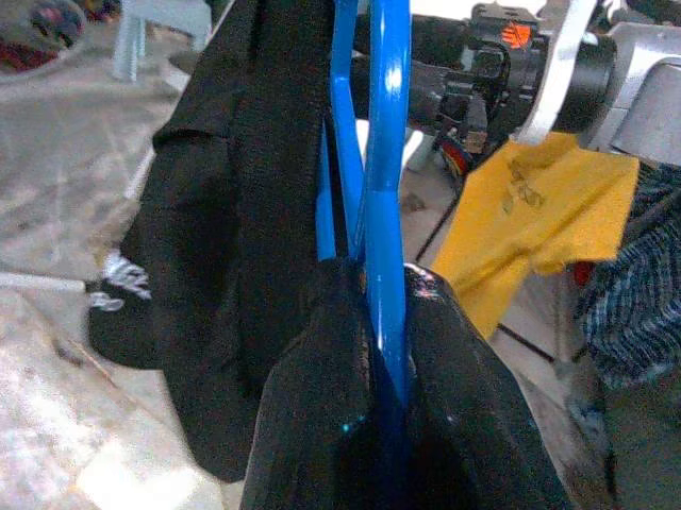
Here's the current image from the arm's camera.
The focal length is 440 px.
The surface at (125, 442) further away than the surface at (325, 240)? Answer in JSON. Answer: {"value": true}
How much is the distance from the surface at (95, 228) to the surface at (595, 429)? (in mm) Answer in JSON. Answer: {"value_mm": 1435}
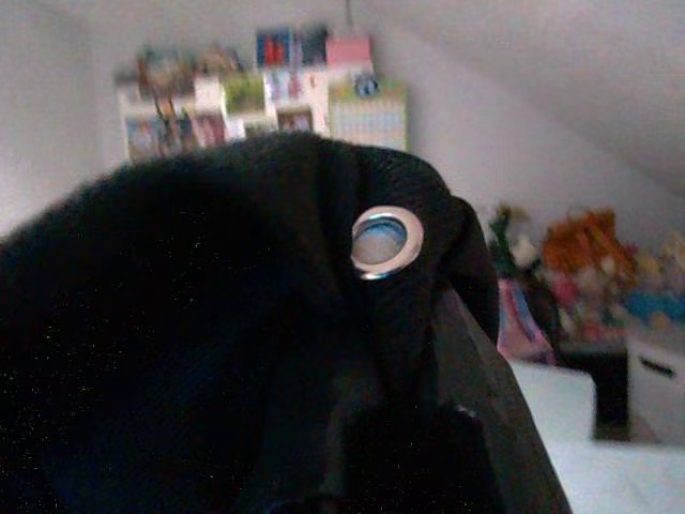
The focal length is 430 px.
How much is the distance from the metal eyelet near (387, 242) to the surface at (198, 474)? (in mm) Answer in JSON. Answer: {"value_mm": 48}
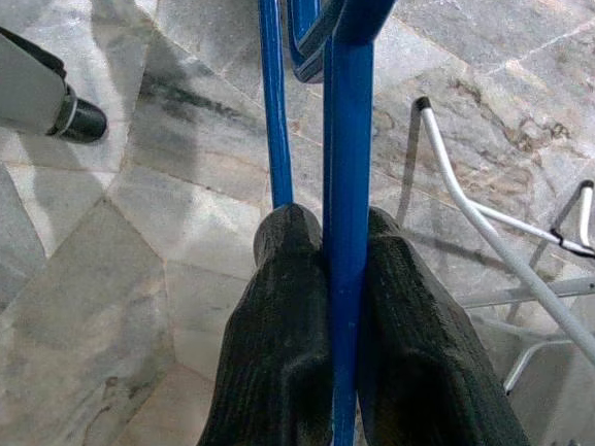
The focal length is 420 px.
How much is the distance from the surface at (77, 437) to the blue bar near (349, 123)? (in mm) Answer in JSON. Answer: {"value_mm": 966}
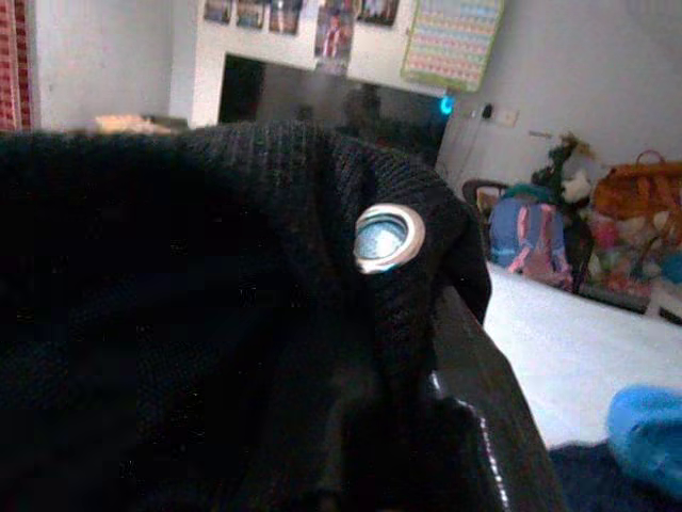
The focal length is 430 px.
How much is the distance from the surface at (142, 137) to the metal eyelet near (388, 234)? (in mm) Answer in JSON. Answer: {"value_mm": 40}
